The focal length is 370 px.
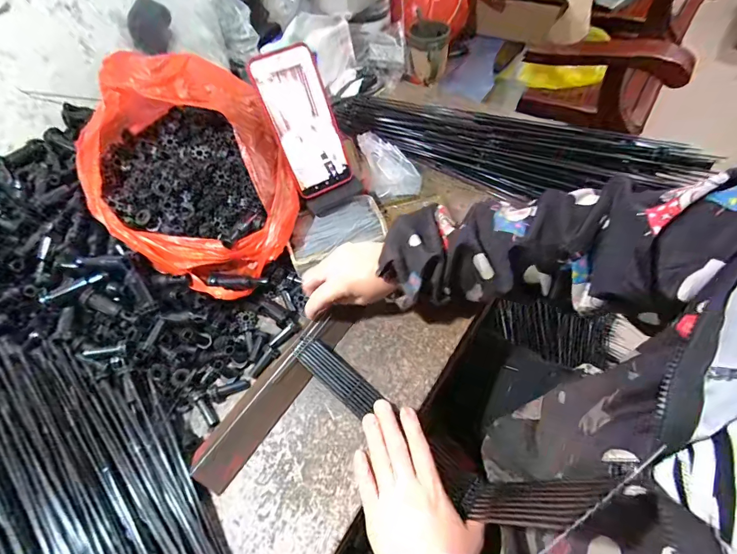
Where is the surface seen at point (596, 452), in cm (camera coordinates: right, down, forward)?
(15.8, 12.2, 25.3)

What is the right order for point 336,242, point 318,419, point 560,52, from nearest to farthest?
point 318,419
point 336,242
point 560,52

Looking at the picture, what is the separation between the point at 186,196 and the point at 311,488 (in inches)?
13.70

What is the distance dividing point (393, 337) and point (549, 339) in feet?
0.902

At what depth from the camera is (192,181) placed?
436 mm

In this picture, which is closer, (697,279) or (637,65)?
(697,279)

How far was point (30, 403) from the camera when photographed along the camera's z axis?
0.344 meters

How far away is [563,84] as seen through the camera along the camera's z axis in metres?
1.450

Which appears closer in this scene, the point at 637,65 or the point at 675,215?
the point at 675,215

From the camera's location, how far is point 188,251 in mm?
408

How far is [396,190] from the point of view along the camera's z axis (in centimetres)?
52.3

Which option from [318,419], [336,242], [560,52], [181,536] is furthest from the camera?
[560,52]

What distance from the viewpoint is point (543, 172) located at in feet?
1.720

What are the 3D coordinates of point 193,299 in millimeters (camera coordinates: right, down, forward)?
(-203, 26, 423)

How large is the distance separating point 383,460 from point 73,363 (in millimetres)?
330

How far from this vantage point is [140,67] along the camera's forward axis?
429 mm

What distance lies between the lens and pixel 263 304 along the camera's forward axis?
44.5 cm

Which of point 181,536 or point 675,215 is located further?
point 181,536

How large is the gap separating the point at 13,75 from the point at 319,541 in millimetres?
703

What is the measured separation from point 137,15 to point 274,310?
443 mm

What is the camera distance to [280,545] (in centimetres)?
32.4

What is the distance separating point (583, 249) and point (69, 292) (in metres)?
0.528

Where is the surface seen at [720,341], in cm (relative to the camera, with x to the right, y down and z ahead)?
(18.8, 3.5, 19.5)
